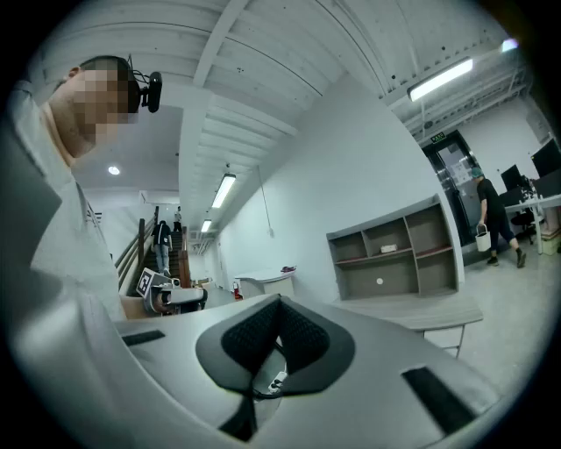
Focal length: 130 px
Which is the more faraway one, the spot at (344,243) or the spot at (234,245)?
the spot at (234,245)
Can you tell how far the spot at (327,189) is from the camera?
125cm
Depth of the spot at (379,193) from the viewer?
87cm
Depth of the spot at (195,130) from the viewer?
113cm
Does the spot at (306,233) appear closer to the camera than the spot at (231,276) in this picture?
yep
